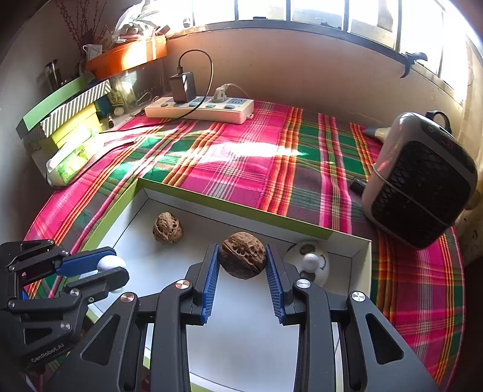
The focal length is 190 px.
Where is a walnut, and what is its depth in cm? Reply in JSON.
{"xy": [242, 252], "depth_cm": 10.5}
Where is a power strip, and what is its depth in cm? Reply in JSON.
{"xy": [234, 110], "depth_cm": 30.5}
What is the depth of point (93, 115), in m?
0.332
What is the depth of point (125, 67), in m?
0.312
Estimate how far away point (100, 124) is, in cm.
40.3
